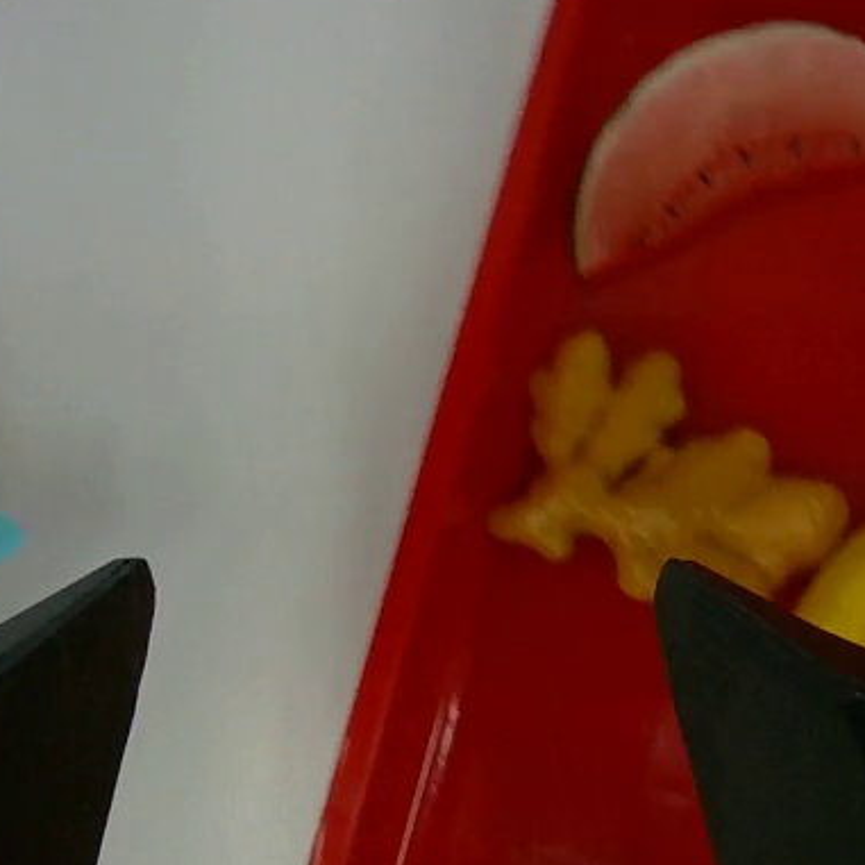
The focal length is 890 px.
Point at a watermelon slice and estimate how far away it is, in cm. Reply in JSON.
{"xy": [757, 105], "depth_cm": 35.1}
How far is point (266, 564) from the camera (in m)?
0.396
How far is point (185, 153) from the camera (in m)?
0.439
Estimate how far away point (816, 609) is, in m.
0.304
